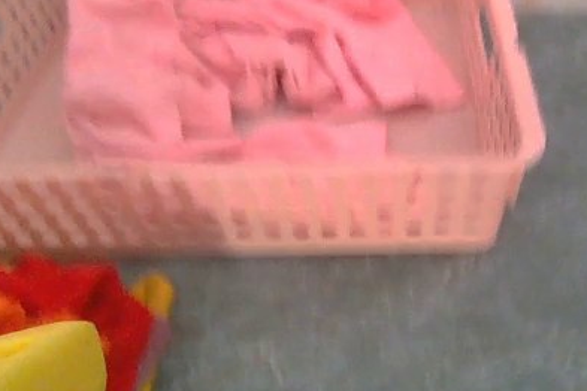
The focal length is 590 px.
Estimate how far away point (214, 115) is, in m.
0.37
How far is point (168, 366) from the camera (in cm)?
27.9
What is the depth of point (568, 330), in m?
0.29
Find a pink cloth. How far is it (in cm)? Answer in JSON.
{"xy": [165, 60], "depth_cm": 38.0}
